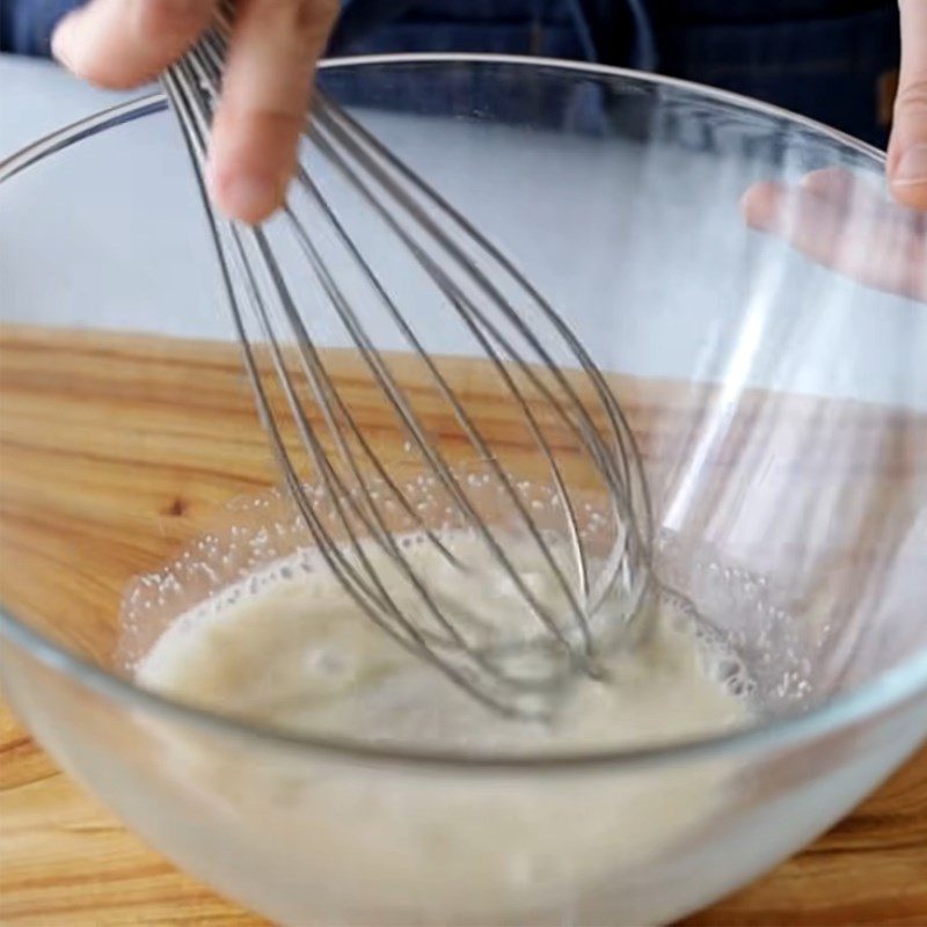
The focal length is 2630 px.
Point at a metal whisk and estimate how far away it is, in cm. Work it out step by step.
Position in the image: (436, 393)
Opposite edges: (210, 34), (586, 671)
Span in pixels = √((586 − 210)² + (671 − 34)²) = 740 px
Physical span ≈ 18.0 cm
Distance from the camera = focal length × physical span / span in pixels = 2630 × 18.0 / 740 = 64.0 cm
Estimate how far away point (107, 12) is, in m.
0.489
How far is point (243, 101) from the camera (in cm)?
48.3
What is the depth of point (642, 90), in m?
0.631
